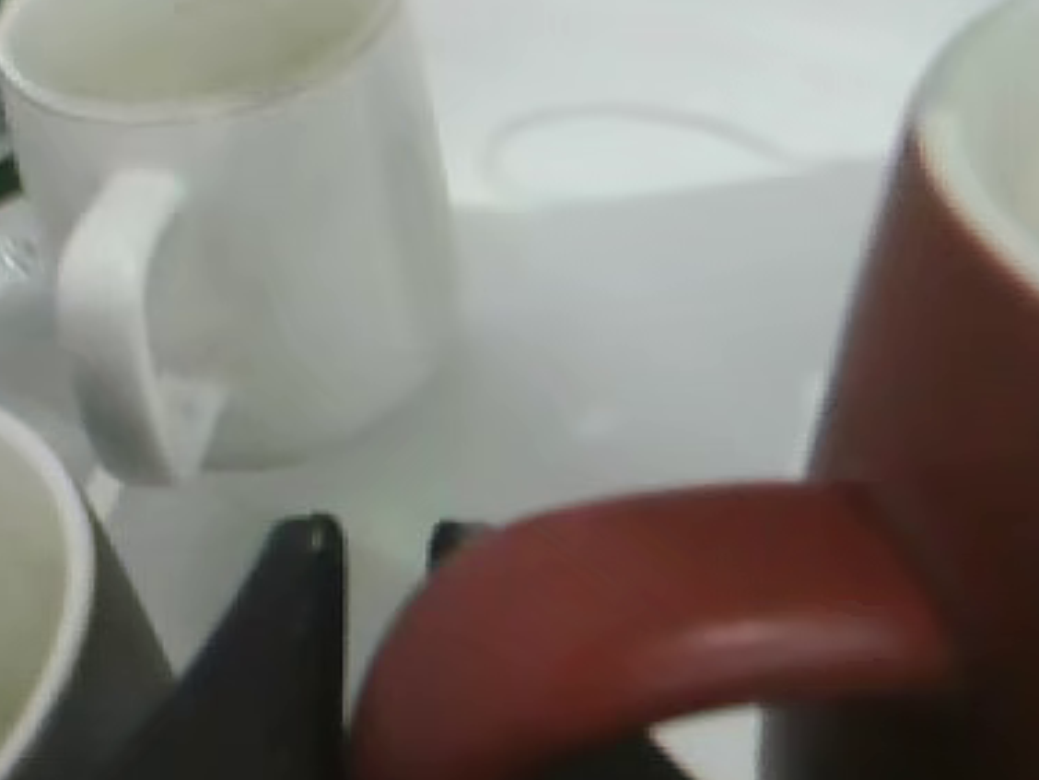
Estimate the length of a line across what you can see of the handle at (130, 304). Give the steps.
Real size ≈ 5.4 cm
Edge pixels: (107, 185), (164, 481)
Size in pixels = √((164 - 107)² + (481 - 185)²) = 301 px
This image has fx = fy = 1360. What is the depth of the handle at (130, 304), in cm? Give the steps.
Distance from the camera = focal length × real size / size in pixels = 1360 × 5.4 / 301 = 24.4 cm
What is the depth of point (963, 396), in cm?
6.9
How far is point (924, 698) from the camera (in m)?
0.071
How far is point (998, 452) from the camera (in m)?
0.067
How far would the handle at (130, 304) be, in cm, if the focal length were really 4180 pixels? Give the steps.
Distance from the camera = focal length × real size / size in pixels = 4180 × 5.4 / 301 = 75.0 cm
